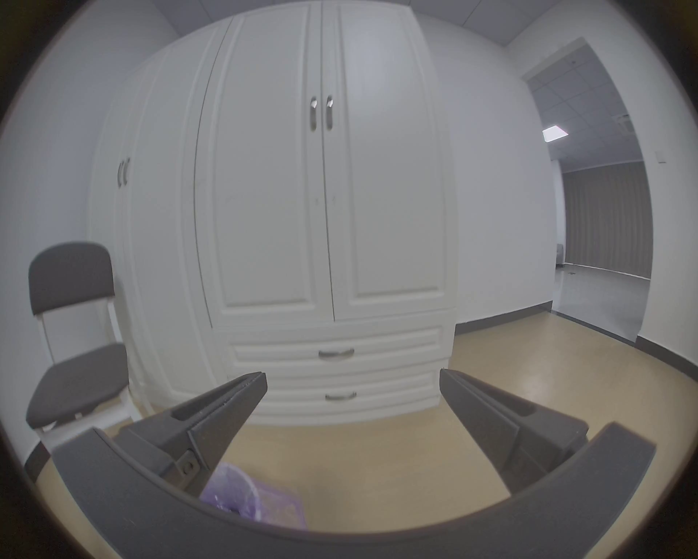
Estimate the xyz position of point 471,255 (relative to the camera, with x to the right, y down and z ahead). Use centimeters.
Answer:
(81.7, -16.4, 112.1)

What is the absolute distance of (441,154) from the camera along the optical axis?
473mm

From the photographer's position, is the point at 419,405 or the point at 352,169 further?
the point at 419,405

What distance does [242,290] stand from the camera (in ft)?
1.649

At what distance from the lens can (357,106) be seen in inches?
16.86

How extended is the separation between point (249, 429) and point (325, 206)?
0.868 meters

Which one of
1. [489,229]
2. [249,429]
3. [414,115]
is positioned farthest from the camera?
[489,229]

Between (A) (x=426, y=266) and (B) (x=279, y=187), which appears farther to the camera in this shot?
(A) (x=426, y=266)

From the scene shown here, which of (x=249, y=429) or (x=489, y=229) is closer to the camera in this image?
(x=249, y=429)

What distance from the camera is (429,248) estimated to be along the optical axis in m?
0.525

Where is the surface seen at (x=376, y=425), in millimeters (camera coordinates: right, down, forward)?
(105, 562, 612)

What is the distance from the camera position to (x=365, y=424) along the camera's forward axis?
62.1 cm

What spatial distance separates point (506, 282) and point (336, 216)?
1.450 meters

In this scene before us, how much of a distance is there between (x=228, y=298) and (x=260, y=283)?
11.6 centimetres

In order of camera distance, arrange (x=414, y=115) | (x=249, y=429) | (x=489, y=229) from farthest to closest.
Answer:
1. (x=489, y=229)
2. (x=249, y=429)
3. (x=414, y=115)

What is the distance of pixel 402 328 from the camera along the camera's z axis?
1.824 feet

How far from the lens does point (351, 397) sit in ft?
1.955

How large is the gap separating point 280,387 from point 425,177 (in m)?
0.812

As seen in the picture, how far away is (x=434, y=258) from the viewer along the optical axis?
1.748 feet

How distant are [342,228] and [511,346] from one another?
52.32 inches

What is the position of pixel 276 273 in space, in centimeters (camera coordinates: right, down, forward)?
(-20.0, -1.9, 50.3)

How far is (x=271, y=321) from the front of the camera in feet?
1.723

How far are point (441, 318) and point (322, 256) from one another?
1.374 ft
